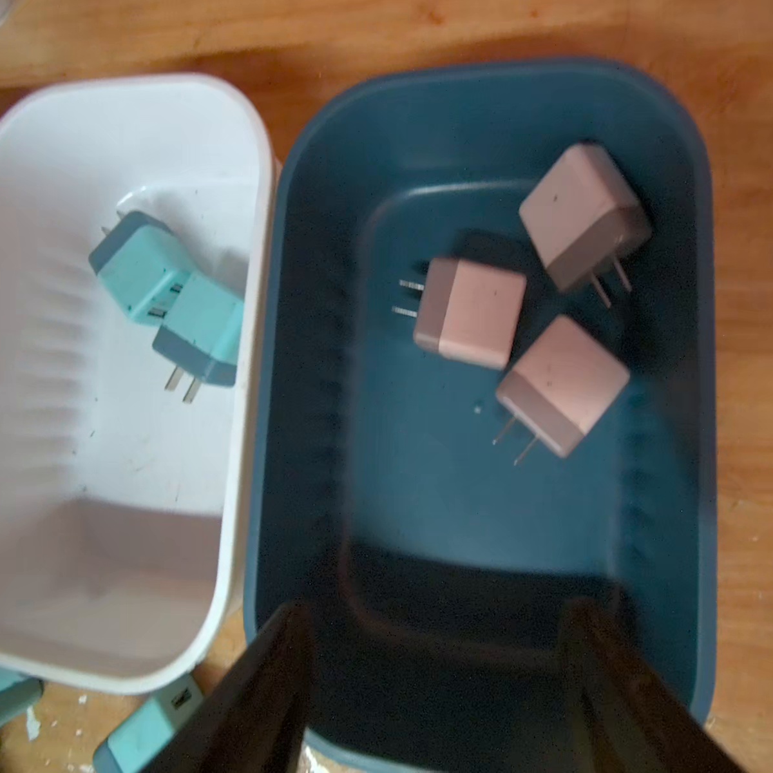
* **the blue tray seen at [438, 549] ahead of fingertips along the approach axis (inches):** 3.8
